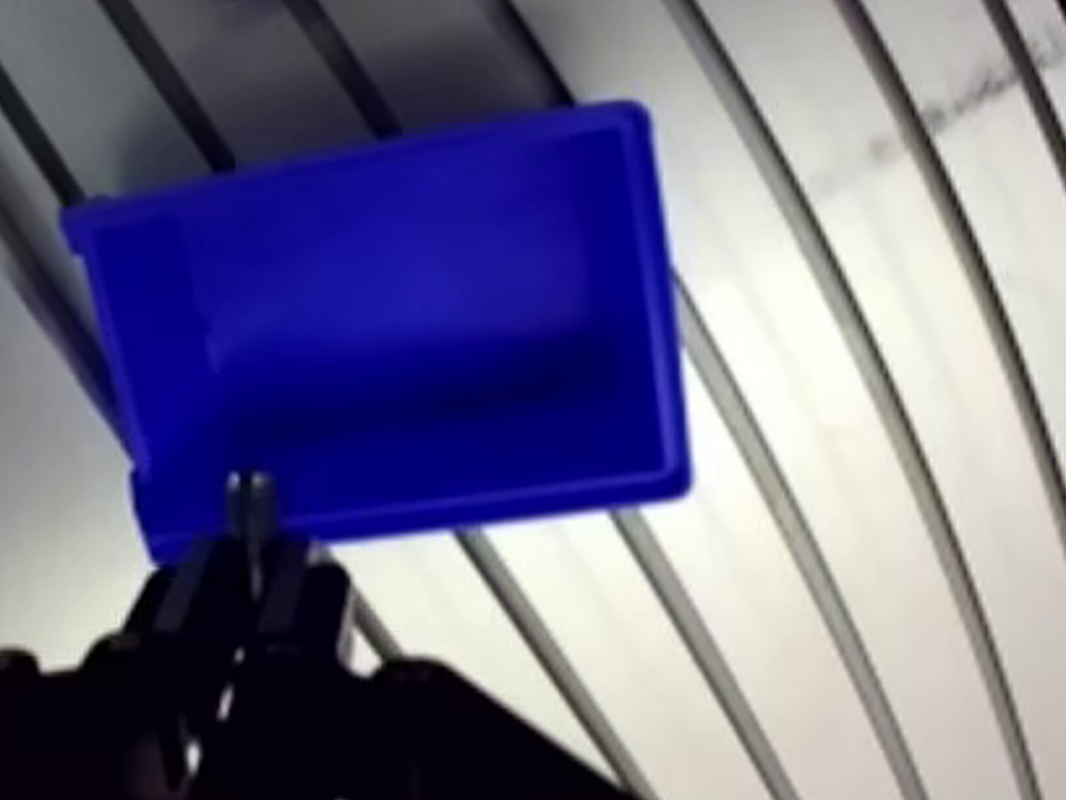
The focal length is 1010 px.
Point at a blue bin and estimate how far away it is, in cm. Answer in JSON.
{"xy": [385, 312], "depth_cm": 31.9}
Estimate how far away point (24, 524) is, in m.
0.34
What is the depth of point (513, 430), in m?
0.30
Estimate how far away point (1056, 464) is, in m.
0.32
